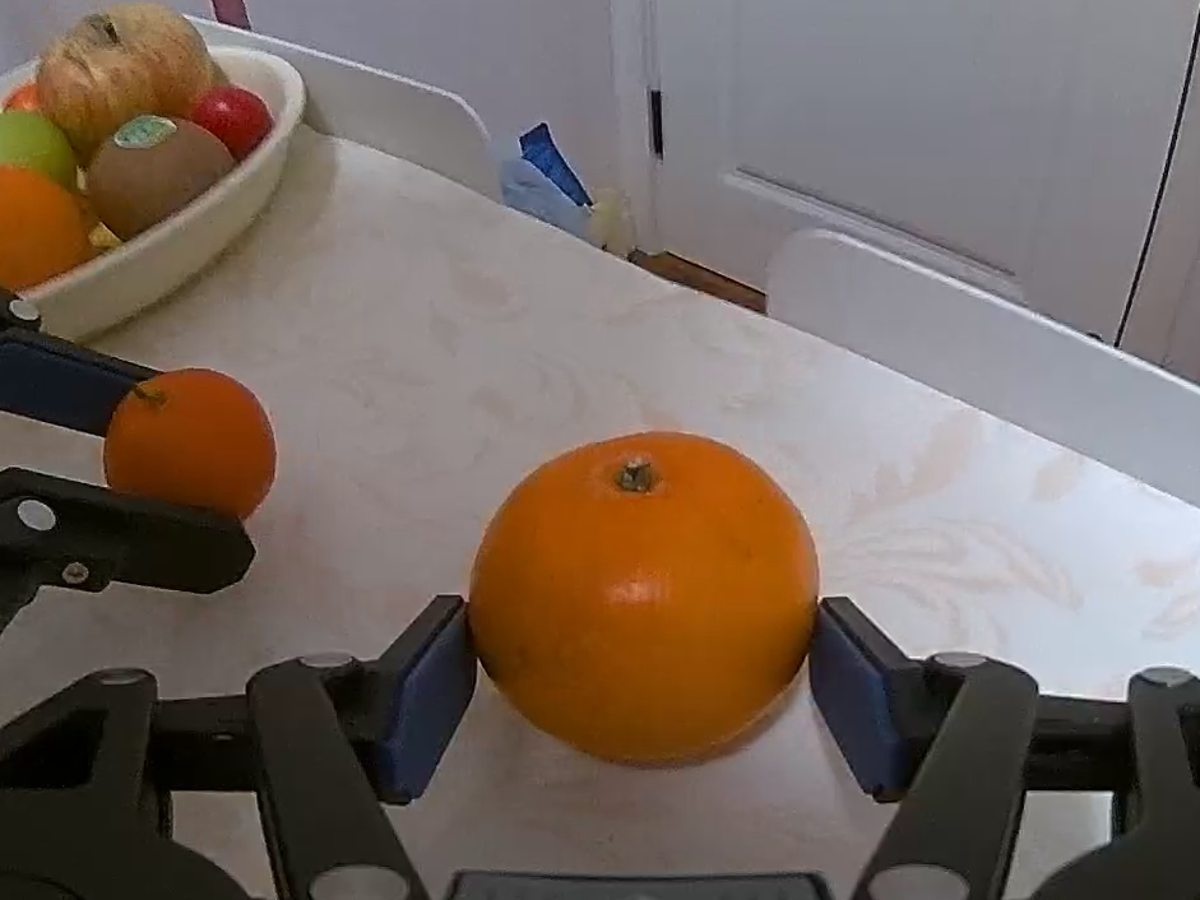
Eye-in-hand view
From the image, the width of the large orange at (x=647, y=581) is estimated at 2 inches.
